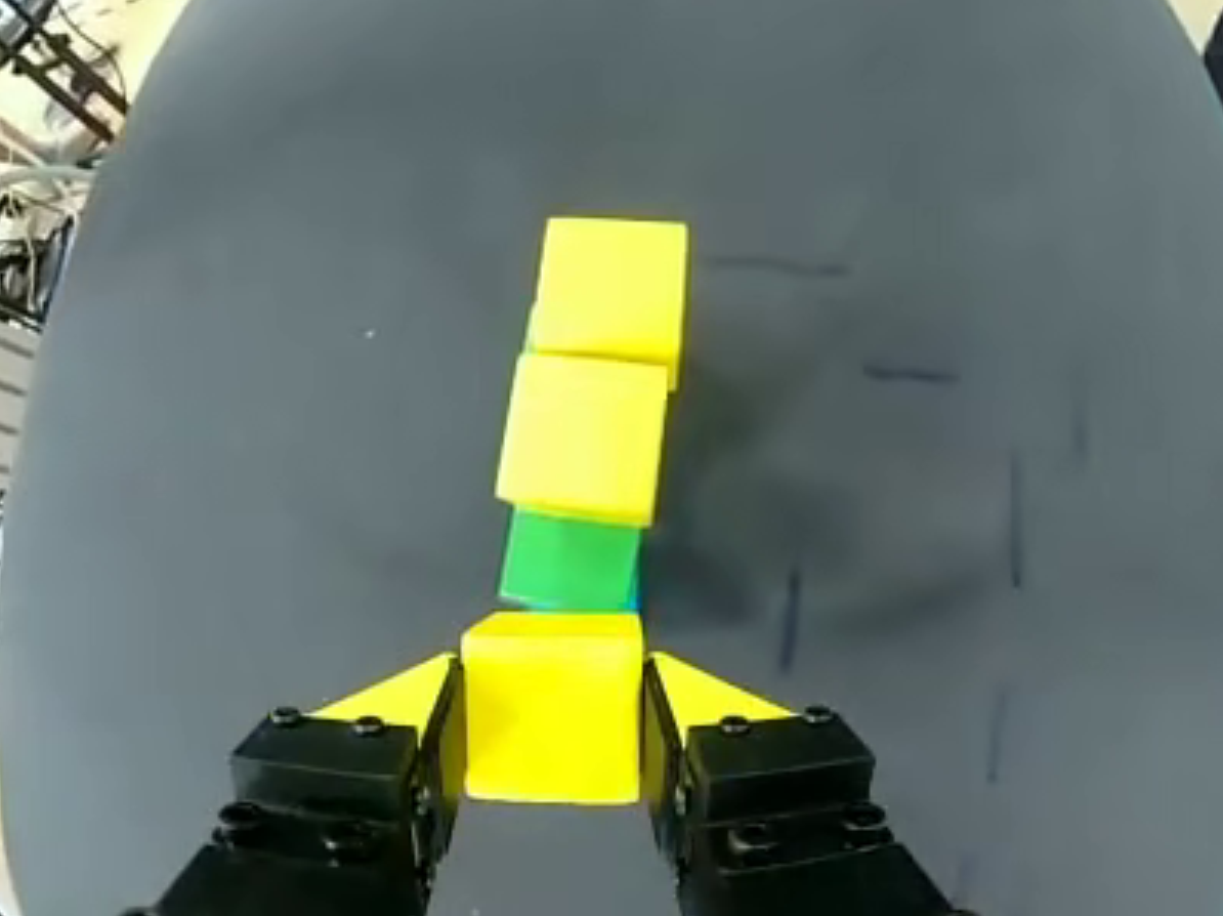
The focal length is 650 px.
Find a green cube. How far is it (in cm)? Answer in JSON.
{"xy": [566, 564], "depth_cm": 14.9}
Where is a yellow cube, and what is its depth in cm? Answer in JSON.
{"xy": [588, 419], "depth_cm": 12.5}
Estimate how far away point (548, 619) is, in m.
0.109
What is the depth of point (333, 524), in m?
0.221
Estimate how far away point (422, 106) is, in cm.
25.7
